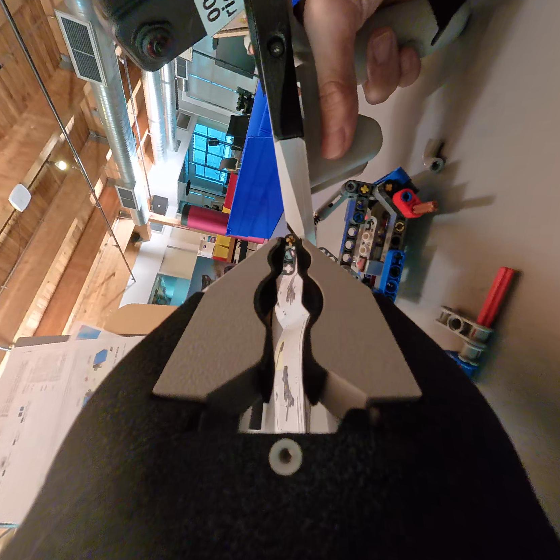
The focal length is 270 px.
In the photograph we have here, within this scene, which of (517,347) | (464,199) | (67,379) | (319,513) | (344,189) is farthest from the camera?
(67,379)

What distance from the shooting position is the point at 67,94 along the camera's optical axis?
3.661m

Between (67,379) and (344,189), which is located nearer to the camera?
(344,189)

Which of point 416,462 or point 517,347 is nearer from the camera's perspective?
point 416,462

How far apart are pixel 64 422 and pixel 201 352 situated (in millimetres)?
596

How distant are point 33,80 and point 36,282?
2612 millimetres

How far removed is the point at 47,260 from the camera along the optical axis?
4031 mm

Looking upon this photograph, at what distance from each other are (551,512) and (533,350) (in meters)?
0.045

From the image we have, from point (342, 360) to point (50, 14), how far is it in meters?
5.270

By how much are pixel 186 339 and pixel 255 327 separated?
0.020 meters

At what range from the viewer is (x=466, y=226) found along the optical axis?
0.123 m

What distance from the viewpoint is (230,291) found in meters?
0.098

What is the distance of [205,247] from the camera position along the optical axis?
2421 mm

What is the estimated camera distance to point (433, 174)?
151 mm

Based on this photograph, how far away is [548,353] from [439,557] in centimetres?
8.0

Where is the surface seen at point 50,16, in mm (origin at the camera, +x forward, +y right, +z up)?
(3236, -2748, 3183)

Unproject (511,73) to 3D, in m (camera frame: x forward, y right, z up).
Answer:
(0.114, 0.103, 0.092)

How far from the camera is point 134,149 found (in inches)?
186.97

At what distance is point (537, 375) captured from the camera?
0.286ft

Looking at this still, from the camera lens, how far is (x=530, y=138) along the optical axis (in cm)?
10.2

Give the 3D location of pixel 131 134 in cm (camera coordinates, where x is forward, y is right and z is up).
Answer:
(450.2, -245.1, 242.8)

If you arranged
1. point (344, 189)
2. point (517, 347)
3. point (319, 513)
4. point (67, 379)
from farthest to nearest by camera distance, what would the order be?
point (67, 379) > point (344, 189) > point (517, 347) > point (319, 513)
